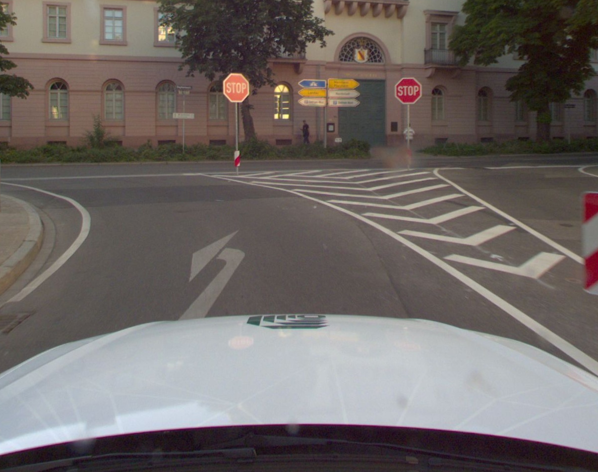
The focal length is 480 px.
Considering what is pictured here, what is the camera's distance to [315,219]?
8095mm

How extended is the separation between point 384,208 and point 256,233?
295 cm

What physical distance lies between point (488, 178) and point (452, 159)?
8767 millimetres

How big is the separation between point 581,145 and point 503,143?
4346 mm

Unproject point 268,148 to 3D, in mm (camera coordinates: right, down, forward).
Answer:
(-1543, -4318, 23628)

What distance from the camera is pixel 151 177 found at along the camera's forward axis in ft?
46.8

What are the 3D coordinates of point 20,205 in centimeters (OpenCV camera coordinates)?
(-512, -55, 870)

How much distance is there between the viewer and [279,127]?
29.4m

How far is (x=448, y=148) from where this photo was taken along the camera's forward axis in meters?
26.9

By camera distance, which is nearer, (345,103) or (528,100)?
(345,103)

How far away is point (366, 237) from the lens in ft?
22.1

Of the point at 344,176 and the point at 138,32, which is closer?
the point at 344,176

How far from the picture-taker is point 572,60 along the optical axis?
86.0 feet

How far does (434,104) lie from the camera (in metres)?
32.3

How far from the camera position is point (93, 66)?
26008mm

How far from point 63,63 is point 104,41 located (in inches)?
101

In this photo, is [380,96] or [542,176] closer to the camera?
[542,176]

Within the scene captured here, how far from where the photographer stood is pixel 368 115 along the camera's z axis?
31.4 metres

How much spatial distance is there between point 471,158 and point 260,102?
12.5 m

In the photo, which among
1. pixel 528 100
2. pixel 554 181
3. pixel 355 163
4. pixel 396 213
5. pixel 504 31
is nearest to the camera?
pixel 396 213

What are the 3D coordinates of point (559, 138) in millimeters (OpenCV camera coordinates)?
(17265, -6451, 32042)

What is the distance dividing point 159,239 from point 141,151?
1816 centimetres

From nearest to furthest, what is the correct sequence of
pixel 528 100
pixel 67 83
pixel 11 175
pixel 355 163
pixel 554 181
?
pixel 554 181 → pixel 11 175 → pixel 355 163 → pixel 67 83 → pixel 528 100
